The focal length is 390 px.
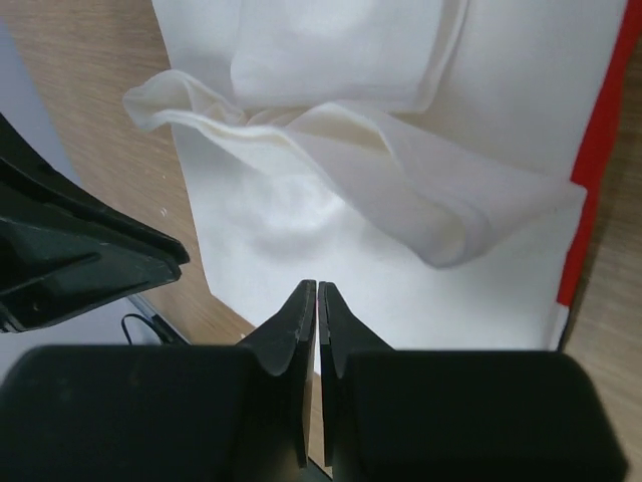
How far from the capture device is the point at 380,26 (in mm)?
131

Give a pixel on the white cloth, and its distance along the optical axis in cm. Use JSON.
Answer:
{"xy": [401, 271], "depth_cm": 17.4}

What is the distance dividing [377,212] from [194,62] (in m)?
0.167

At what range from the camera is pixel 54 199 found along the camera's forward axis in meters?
0.184

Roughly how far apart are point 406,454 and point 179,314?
587 mm

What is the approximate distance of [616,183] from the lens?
0.364 ft

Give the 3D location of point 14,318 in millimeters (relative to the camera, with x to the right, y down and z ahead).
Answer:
(-147, 37, 185)

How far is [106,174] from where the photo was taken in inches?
19.30

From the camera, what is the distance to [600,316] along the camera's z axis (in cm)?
13.3

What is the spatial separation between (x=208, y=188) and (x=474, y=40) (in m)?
0.198

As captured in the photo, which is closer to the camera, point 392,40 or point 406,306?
point 392,40

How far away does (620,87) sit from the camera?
100 millimetres

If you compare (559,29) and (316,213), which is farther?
(316,213)

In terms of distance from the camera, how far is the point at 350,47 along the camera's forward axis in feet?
0.465

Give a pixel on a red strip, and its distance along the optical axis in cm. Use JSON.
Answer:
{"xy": [595, 151], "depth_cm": 10.9}

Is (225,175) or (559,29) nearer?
(559,29)

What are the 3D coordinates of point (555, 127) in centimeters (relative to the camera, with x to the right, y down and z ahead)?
(6.7, -3.3, 11.3)

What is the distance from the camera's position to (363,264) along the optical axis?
187mm

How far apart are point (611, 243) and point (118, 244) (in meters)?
0.192
